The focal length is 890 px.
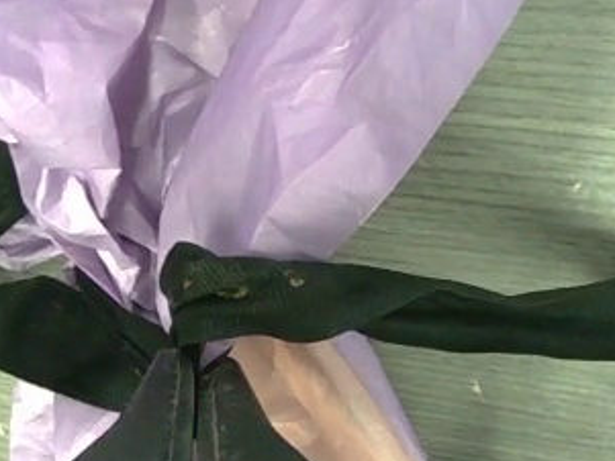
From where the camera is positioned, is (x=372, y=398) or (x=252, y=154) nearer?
(x=252, y=154)

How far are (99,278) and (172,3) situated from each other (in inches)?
2.32

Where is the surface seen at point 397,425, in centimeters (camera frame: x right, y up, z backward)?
(2.0, -4.5, -20.5)

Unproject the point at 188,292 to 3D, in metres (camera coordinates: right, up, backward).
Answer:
(-0.022, -0.011, -0.157)

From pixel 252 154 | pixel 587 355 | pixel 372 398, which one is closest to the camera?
pixel 252 154

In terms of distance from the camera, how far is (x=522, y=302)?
0.719 ft

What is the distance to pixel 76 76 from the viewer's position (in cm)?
16.9

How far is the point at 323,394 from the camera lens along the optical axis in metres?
0.185

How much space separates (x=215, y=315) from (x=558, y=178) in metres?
0.100

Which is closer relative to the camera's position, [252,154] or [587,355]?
[252,154]

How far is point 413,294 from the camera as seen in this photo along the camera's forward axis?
0.204 meters

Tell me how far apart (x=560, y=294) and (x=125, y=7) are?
0.123 m

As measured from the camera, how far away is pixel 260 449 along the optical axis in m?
0.099

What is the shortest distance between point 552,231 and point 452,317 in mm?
32

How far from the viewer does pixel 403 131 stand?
0.168 metres

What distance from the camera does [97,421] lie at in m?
0.218

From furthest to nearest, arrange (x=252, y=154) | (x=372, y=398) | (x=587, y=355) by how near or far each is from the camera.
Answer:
1. (x=587, y=355)
2. (x=372, y=398)
3. (x=252, y=154)

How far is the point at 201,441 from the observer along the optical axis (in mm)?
103

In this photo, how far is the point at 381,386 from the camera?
0.206 metres

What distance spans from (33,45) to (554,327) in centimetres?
13.7

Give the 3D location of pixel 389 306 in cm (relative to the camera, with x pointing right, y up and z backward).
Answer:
(1.7, -1.7, -19.5)
